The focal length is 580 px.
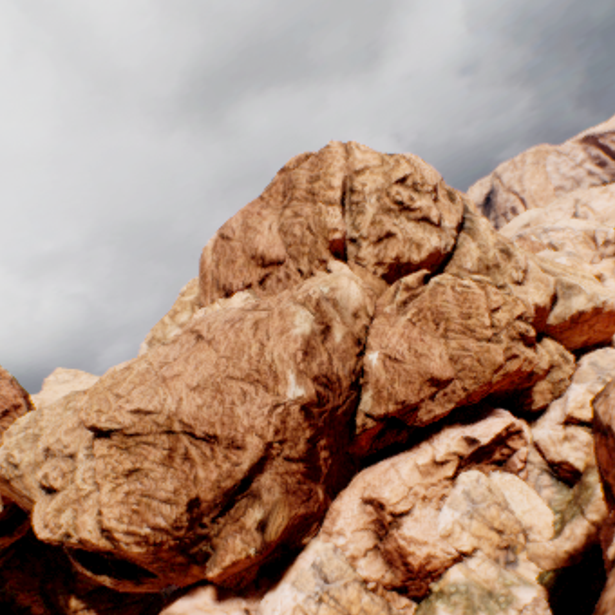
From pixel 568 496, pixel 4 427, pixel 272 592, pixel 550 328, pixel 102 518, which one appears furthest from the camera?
pixel 4 427

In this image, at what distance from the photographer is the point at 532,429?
45.1 metres

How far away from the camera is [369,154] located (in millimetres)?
46747

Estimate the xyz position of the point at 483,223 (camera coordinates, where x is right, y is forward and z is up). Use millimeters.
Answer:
(14092, 46788, 6501)

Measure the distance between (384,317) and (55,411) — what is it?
27.1 meters

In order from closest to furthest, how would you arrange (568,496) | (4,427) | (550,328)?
(568,496), (550,328), (4,427)

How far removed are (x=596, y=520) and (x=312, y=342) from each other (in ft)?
71.4

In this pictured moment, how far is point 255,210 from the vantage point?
162 ft

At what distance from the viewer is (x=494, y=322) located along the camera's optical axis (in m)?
40.7

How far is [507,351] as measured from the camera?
41.2 m

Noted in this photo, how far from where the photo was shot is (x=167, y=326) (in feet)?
163

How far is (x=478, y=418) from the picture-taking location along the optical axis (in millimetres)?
42603

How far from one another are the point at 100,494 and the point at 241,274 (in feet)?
68.1

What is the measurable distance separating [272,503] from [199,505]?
166 inches

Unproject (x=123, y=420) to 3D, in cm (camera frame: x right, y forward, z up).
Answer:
(-1085, 3397, -680)

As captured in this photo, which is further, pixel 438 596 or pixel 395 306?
pixel 395 306

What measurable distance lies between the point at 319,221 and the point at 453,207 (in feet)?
36.6

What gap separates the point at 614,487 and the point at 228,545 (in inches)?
826

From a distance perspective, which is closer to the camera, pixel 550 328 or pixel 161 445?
pixel 161 445

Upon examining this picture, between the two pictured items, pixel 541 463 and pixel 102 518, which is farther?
pixel 541 463

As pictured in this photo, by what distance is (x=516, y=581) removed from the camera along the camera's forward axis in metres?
34.7

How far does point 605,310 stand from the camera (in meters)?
43.9

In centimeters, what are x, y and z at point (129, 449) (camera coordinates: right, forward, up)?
(-1046, 3357, -845)
